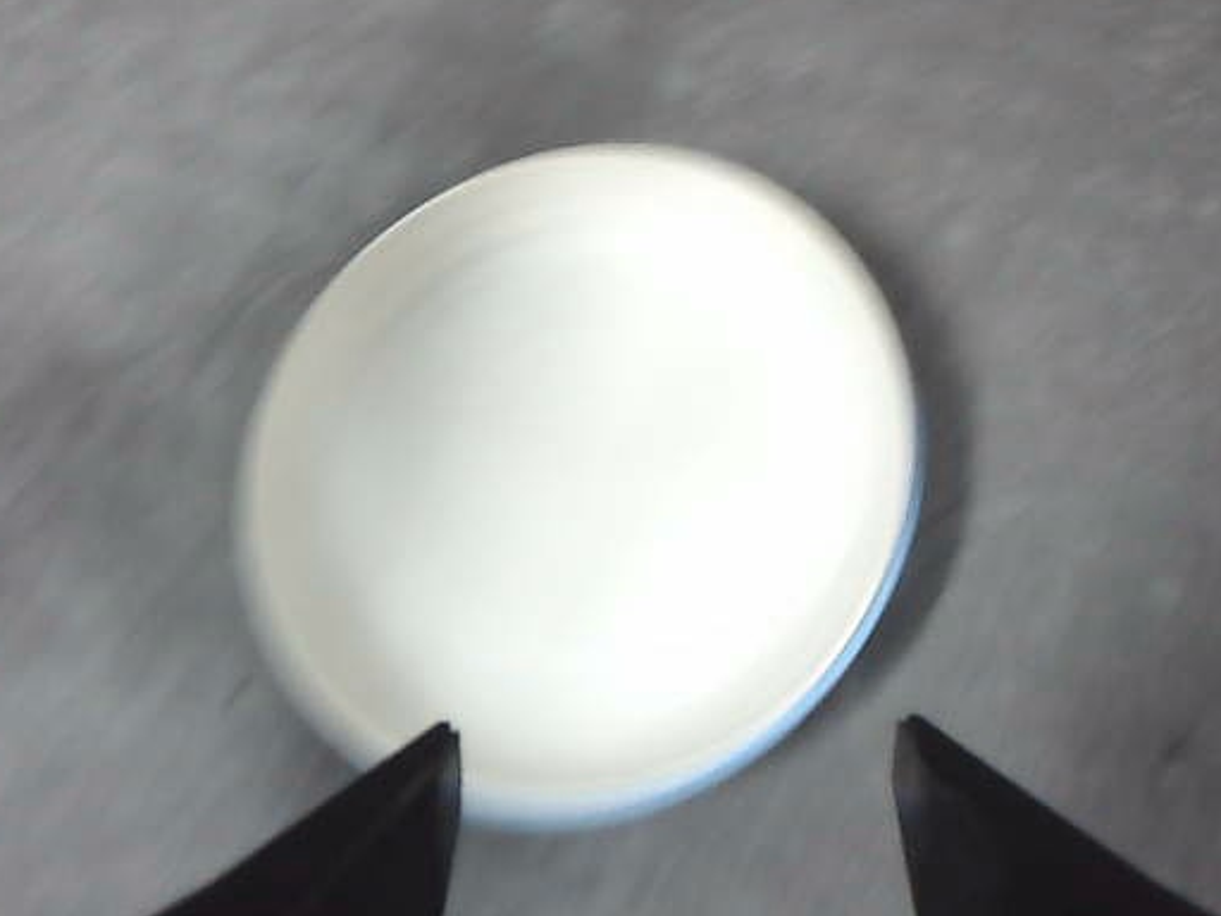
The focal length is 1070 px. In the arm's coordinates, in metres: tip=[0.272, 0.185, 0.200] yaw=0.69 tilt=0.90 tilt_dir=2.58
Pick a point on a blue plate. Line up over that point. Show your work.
Blue plate: at (890, 566)
Where the gripper would land: (920, 913)
Error right in the image ≈ 0.006 m, ignoring height (the point only appears left of the landing spot because of the viewpoint)
Error up in the image ≈ 0.079 m
Image right, in the arm's axes = (cos(yaw), sin(yaw)) = (cos(0.69), sin(0.69)) = (0.771, 0.637)
Image up, in the arm's axes = (-sin(yaw), cos(yaw)) = (-0.637, 0.771)
Move = error right * image right + error up * image up = 0.006 * (0.771, 0.637) + 0.079 * (-0.637, 0.771) = (-0.046, 0.065) m
Goal = tip + move = (0.272, 0.185) + (-0.046, 0.065) = (0.226, 0.250) m
Length of the move = sqrt((-0.046)^2 + 0.065^2) = 0.080 m
Lined up before the move (within 0.02 m)? 0.080 >= 0.02, so no
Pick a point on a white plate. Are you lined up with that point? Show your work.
White plate: at (585, 478)
Where the gripper would land: (920, 913)
Error right in the image ≈ -0.087 m
Error up in the image ≈ 0.127 m
Image right, in the arm's axes = (cos(yaw), sin(yaw)) = (cos(0.69), sin(0.69)) = (0.771, 0.637)
Image up, in the arm's axes = (-sin(yaw), cos(yaw)) = (-0.637, 0.771)
Move = error right * image right + error up * image up = -0.087 * (0.771, 0.637) + 0.127 * (-0.637, 0.771) = (-0.148, 0.042) m
Goal = tip + move = (0.272, 0.185) + (-0.148, 0.042) = (0.124, 0.227) m
Length of the move = sqrt((-0.148)^2 + 0.042^2) = 0.154 m
Lined up (within 0.02 m)? 0.154 >= 0.02, so no
